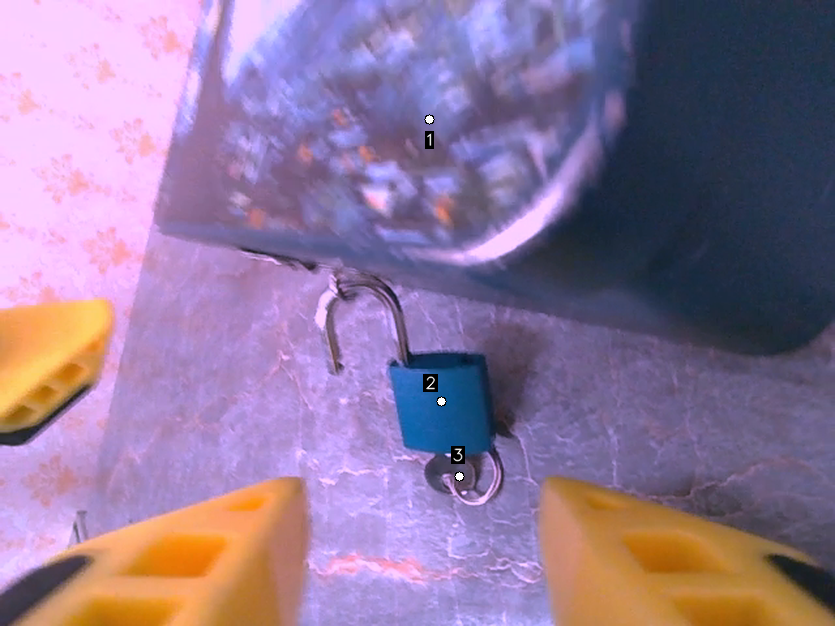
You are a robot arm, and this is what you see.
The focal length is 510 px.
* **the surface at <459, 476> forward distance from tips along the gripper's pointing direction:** 4 centimeters
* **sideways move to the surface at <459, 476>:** Right by 1 centimeter
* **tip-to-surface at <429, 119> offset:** Right by 0 centimeters, up by 7 centimeters, back by 1 centimeter
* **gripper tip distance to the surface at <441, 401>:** 3 centimeters
